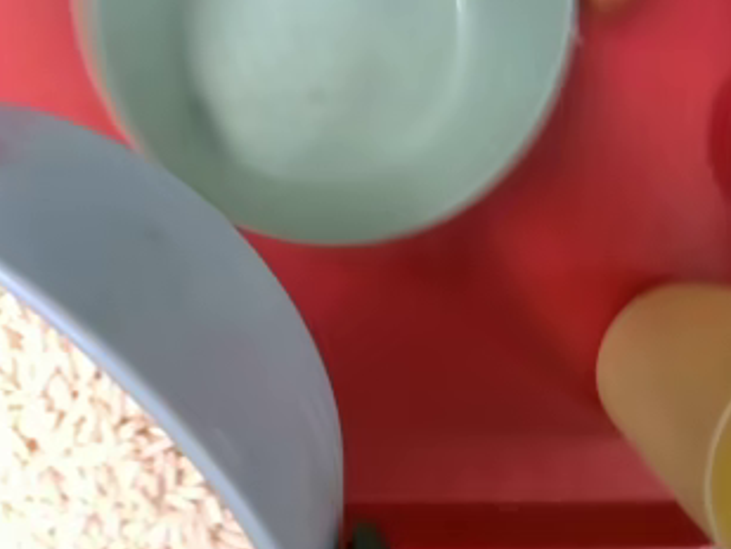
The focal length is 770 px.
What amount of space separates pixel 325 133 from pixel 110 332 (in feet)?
0.578

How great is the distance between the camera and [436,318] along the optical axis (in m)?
0.256

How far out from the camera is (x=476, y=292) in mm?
256

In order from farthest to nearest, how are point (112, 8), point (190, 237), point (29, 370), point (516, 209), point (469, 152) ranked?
1. point (516, 209)
2. point (469, 152)
3. point (112, 8)
4. point (29, 370)
5. point (190, 237)

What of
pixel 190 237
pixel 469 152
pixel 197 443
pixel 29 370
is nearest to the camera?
pixel 197 443

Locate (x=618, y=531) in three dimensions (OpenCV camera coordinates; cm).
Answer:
(8.8, 9.0, 27.0)

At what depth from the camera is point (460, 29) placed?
0.233 metres

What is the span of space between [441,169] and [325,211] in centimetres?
3.8

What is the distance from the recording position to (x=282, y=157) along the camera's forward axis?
23.8 cm

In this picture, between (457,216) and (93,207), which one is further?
(457,216)

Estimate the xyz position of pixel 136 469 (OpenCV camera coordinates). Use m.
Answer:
(-0.037, 0.031, 0.120)

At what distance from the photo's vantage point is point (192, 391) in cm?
7.3

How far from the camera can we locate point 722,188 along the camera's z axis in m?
0.261

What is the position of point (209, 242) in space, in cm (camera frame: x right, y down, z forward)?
(-2.0, -0.4, 10.0)

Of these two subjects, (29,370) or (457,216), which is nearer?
(29,370)

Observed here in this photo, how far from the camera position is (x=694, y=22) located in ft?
0.817

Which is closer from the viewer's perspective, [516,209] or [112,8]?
[112,8]

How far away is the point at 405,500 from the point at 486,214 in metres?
0.102

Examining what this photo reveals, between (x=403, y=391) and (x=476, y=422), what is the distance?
0.029m

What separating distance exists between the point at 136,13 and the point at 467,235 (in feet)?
0.395

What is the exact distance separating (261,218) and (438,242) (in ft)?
0.200

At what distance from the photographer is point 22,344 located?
0.117 m

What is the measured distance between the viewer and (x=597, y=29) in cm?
24.5
